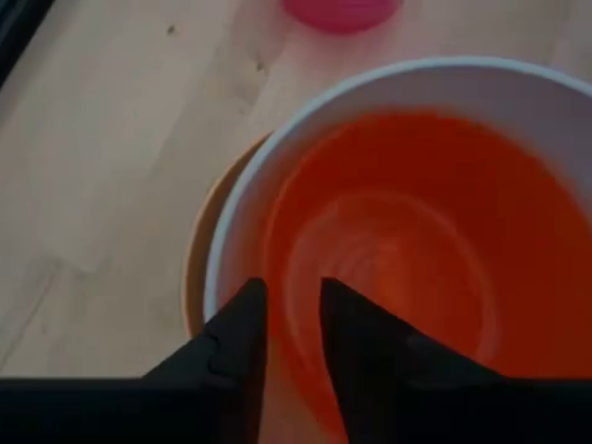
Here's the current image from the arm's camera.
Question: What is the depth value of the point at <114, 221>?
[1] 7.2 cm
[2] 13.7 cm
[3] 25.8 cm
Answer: 3

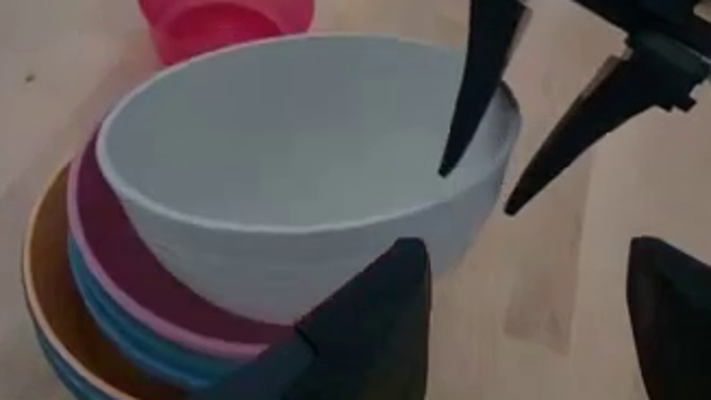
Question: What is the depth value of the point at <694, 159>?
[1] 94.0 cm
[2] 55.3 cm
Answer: 2

